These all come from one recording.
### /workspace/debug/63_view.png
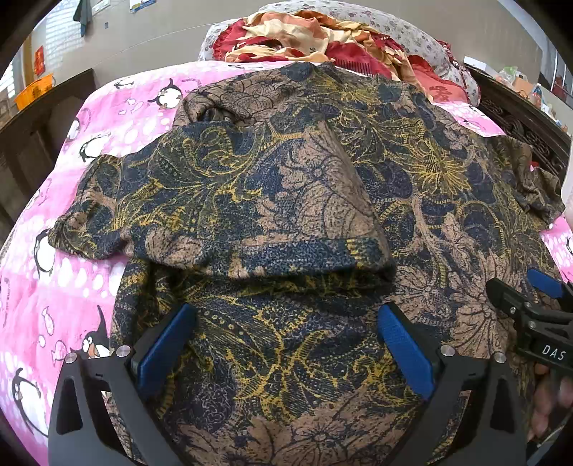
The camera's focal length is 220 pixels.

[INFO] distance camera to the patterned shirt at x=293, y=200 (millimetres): 107
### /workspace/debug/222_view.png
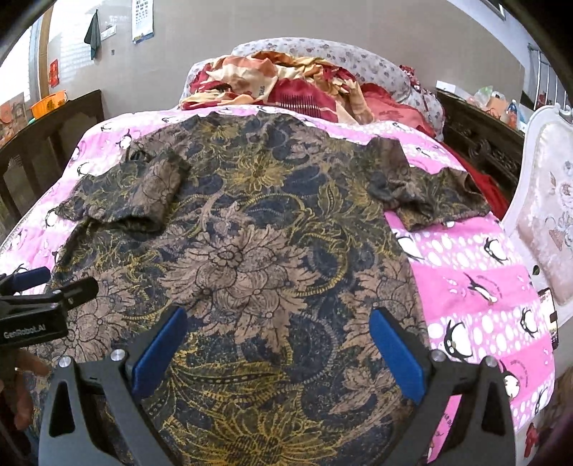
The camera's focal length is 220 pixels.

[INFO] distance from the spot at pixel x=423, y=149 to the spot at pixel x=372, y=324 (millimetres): 490
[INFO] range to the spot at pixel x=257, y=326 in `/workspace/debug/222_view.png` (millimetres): 164
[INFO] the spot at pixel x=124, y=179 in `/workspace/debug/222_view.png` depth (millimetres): 284
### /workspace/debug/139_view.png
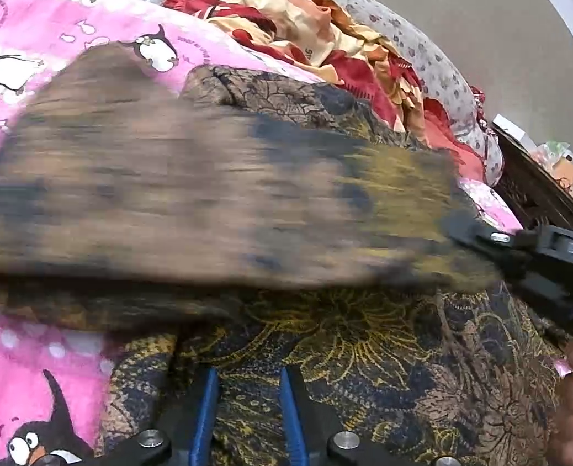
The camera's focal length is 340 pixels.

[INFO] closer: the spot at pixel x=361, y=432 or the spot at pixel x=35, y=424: spot at pixel x=35, y=424
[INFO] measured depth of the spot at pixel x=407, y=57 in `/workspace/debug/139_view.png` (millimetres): 910
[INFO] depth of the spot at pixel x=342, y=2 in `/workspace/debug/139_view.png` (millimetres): 815
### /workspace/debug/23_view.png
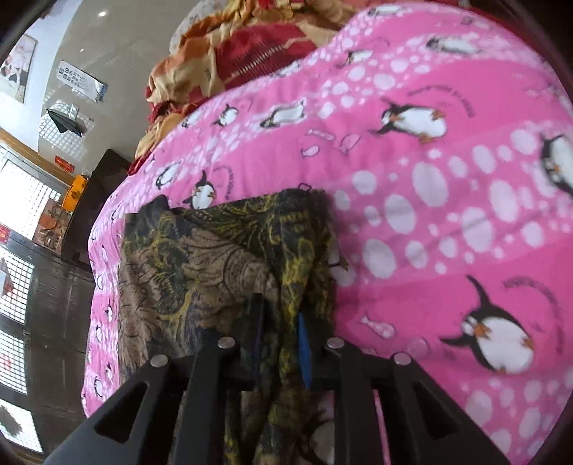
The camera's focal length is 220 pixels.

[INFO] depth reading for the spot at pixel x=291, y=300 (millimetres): 109
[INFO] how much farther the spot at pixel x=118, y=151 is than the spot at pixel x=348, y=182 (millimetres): 1254
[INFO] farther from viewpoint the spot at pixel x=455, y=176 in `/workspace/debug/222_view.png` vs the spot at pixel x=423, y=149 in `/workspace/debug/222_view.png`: spot at pixel x=423, y=149 in `/workspace/debug/222_view.png`
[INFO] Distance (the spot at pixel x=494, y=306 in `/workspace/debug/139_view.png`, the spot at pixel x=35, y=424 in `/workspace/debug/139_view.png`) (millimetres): 357
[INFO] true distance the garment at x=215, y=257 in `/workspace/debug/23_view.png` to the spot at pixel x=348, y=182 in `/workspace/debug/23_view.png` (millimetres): 95
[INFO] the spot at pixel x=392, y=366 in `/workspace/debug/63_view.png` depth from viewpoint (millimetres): 82
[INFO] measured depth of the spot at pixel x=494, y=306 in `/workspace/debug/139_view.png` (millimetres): 286
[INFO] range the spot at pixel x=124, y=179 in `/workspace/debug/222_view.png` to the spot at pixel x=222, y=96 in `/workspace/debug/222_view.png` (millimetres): 408
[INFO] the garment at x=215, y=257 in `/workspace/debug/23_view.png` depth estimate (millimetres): 138
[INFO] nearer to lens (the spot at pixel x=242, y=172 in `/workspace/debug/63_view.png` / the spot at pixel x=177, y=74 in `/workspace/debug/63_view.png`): spot at pixel x=242, y=172 in `/workspace/debug/63_view.png`
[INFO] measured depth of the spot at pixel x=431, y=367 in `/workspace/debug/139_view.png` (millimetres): 176
